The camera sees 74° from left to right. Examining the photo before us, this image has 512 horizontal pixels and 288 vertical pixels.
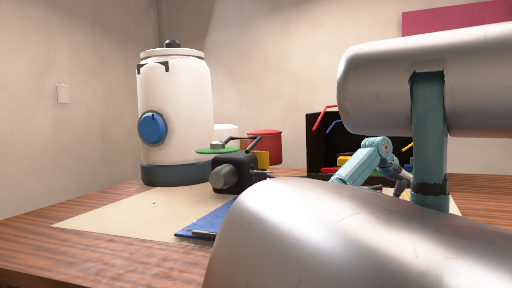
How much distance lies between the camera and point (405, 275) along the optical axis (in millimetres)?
196

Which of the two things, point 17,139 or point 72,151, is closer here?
point 17,139

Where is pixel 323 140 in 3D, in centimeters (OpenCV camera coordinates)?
(44.5, -2.3, 225.7)

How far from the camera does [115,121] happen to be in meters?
3.05

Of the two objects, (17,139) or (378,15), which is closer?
(17,139)

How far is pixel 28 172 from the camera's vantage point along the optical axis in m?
2.34

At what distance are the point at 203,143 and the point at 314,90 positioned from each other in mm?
1403

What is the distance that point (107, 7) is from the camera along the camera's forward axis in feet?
9.73

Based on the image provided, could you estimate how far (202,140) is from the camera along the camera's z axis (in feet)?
6.59

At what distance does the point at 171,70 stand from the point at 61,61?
1208 mm

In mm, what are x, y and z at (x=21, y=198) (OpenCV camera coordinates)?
(-1570, 365, 2293)

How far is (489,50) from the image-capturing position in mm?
311

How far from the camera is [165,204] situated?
1.60 meters

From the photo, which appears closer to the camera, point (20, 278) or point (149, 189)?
point (20, 278)

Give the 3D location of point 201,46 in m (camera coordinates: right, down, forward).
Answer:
(-0.545, -0.974, 3.423)

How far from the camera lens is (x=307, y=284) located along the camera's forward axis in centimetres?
23.8

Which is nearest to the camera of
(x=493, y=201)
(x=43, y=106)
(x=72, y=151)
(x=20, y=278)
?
(x=20, y=278)

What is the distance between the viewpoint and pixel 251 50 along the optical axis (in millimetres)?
3226

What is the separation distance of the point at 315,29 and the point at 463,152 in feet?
5.11

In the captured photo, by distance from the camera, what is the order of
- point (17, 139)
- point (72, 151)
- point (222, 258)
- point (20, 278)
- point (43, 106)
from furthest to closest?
point (72, 151) > point (43, 106) > point (17, 139) > point (20, 278) > point (222, 258)

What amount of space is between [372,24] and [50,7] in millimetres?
2462

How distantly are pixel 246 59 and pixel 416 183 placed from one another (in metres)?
3.03

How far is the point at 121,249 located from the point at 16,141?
1.67 metres
